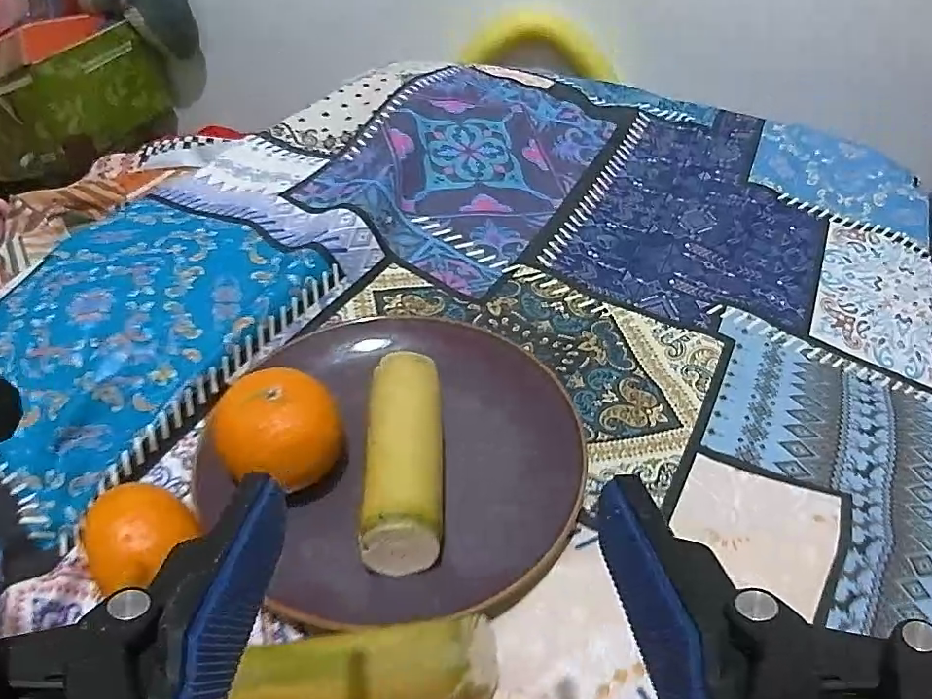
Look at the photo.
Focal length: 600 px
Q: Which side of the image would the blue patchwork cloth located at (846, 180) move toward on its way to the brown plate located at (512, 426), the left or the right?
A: left
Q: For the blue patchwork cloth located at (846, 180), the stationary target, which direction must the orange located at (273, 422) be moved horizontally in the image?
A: right
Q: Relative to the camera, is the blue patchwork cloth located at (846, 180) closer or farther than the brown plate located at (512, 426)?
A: farther
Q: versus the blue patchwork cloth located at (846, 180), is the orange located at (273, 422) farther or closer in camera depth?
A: closer
